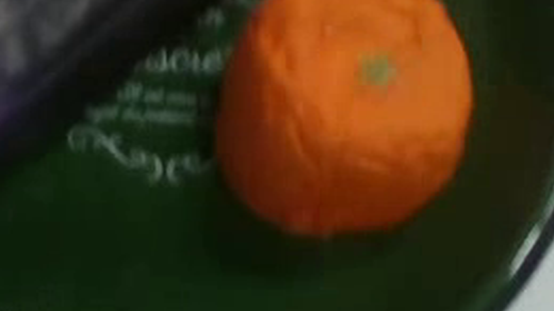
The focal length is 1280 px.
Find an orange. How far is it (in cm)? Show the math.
Pixel: (350, 88)
Endpoints: (222, 102), (471, 102)
Span in the image = 471 − 222 = 249 px
Actual span ≈ 5.9 cm
Depth = focal length × actual span / span in the image = 1280 × 5.9 / 249 = 30.3 cm
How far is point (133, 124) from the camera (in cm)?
34.5
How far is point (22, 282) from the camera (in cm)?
33.4
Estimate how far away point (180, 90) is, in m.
0.35
